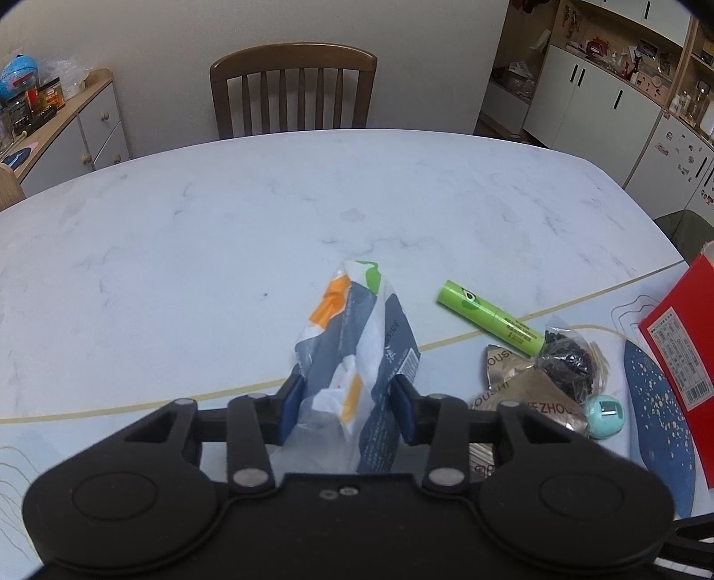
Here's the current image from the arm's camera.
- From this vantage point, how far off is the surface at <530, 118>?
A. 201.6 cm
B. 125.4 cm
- A
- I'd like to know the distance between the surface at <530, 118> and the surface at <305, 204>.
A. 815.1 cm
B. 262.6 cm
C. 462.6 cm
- B
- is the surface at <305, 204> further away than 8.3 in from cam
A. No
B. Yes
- B
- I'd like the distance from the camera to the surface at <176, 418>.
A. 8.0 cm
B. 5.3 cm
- A
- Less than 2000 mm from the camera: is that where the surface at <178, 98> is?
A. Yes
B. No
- A
